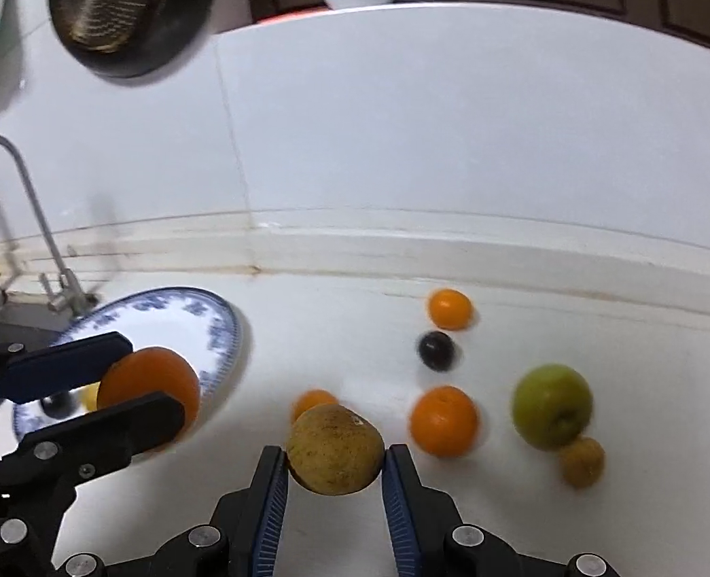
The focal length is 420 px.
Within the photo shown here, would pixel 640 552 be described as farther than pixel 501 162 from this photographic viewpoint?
No

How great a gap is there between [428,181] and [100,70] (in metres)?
0.35

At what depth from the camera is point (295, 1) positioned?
34.5 centimetres

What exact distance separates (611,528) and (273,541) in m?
0.19

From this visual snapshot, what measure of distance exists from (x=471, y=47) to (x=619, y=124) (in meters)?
0.13

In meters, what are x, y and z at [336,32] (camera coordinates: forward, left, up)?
(0.298, 0.012, 0.211)

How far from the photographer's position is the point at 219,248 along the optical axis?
1.409 feet

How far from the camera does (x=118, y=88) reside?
0.36m

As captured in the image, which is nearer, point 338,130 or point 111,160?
point 338,130

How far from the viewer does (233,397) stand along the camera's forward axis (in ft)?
0.91

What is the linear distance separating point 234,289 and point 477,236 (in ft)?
0.78

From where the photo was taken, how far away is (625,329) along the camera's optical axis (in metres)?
0.30

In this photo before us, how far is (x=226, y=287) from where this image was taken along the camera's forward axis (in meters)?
0.41

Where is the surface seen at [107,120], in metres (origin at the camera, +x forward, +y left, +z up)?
(0.388, 0.273, 0.200)

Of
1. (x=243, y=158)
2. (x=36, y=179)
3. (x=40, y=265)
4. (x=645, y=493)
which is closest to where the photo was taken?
(x=645, y=493)

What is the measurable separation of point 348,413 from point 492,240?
275 mm

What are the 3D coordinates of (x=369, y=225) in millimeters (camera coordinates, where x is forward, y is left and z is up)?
(386, -14, 59)

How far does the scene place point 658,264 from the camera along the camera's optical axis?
1.000 feet

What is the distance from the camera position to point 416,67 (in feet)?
0.98

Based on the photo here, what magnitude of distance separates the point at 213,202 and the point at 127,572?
1.315 ft

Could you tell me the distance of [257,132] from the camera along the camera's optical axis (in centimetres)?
36.4

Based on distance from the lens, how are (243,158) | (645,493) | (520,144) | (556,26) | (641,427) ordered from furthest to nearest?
(243,158) > (520,144) > (556,26) > (641,427) > (645,493)
